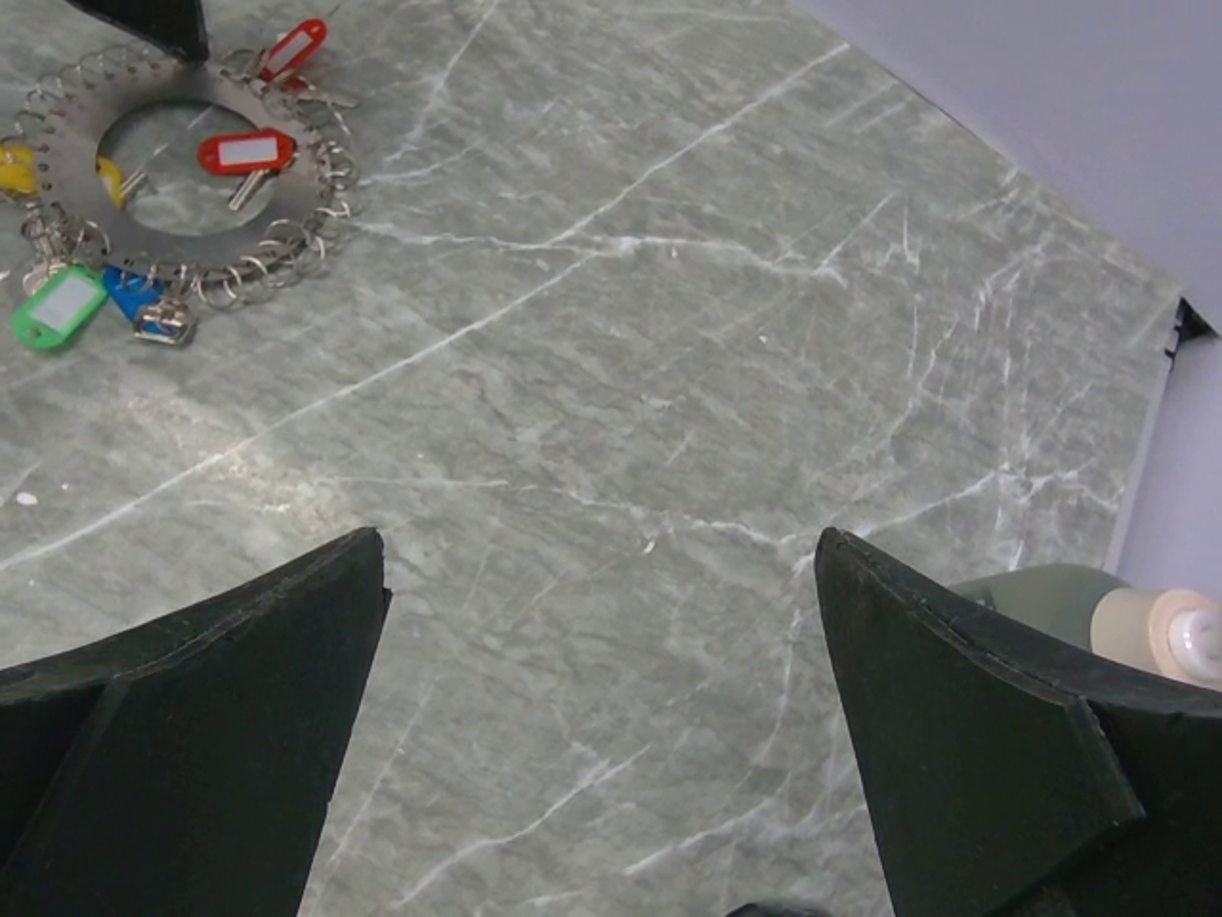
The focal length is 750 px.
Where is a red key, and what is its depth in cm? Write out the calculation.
Position in the image: (260, 151)
Edge pixels: (199, 159), (295, 147)
Apparent span = √((295 − 199)² + (159 − 147)²) = 97 px
Actual span ≈ 5.0 cm
Distance = focal length × actual span / apparent span = 750 × 5.0 / 97 = 38.7 cm
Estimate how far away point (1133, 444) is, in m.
0.52
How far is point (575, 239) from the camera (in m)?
0.45
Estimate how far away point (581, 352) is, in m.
0.43
